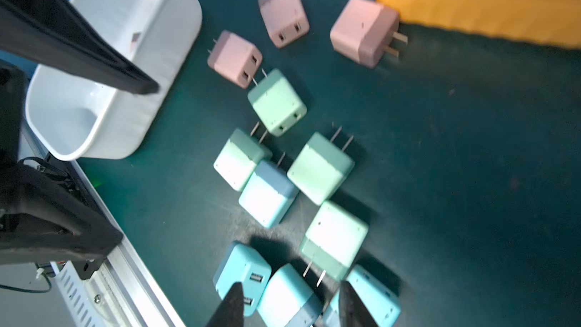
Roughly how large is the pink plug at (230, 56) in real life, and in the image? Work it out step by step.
Physical size ≈ 5.2 cm
Opposite edges: (214, 46), (256, 71)
Size in the image = sqrt((256 - 214)^2 + (71 - 46)^2) = 49 px
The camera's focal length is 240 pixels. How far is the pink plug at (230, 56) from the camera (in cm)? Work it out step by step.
Distance = focal length * physical size / size in the image = 240 * 5.2 / 49 = 25.5 cm
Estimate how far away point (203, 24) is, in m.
0.309
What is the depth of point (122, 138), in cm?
28.8
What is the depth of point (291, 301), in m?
0.195
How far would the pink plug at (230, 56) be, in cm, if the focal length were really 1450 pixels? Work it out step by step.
Distance = focal length * physical size / size in the image = 1450 * 5.2 / 49 = 153.9 cm
